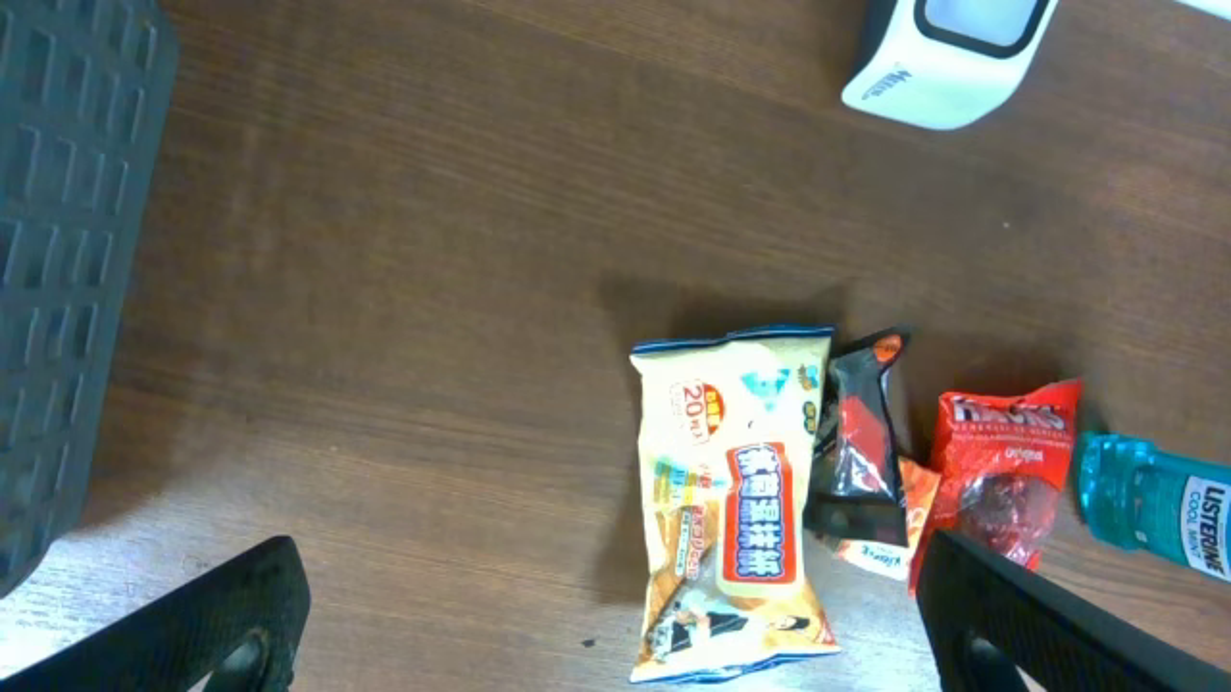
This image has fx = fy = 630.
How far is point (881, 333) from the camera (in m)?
0.404
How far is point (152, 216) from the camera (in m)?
0.356
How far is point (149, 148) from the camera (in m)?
0.344
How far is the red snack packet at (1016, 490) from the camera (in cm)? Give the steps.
Physical size ≈ 7.7 cm
Opposite edges: (941, 477), (1058, 498)
Size in the image = √((1058 − 941)² + (498 − 477)²) = 119 px
Distance from the camera = focal length × physical size / size in the image = 630 × 7.7 / 119 = 40.8 cm
